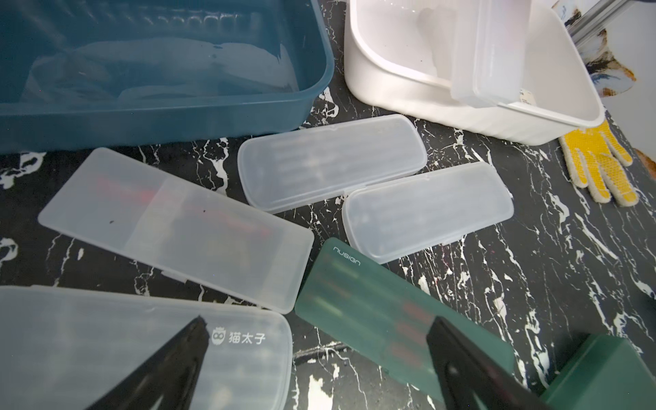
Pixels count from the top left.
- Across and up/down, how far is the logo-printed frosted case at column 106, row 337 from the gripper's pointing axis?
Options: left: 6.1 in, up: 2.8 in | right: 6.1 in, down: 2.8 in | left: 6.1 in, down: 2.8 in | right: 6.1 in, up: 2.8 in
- left: 6.1 in, down: 2.8 in
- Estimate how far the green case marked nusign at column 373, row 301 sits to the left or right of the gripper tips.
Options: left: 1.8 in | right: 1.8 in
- right: 1.8 in
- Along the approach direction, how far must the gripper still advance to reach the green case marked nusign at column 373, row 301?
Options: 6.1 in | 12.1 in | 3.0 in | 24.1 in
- 3.0 in
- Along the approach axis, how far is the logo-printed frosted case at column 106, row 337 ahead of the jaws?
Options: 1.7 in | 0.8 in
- 1.7 in
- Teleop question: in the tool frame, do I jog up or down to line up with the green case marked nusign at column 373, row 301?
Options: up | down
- down
